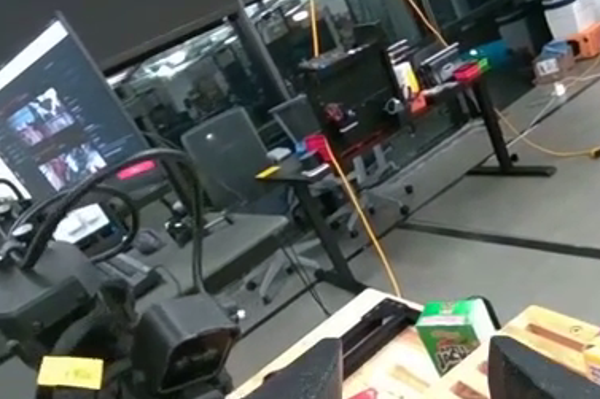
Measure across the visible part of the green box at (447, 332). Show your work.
True size ≈ 8.2 cm
Endpoints: (424, 344), (488, 312)
Size in pixels = √((488 - 424)² + (344 - 312)²) = 72 px
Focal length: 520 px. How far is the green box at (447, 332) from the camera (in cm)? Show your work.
Depth = focal length × true size / size in pixels = 520 × 8.2 / 72 = 59.2 cm
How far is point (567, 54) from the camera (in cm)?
478.9
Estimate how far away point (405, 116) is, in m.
2.598
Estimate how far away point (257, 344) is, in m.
2.841
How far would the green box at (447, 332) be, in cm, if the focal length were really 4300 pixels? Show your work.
Depth = focal length × true size / size in pixels = 4300 × 8.2 / 72 = 489.7 cm
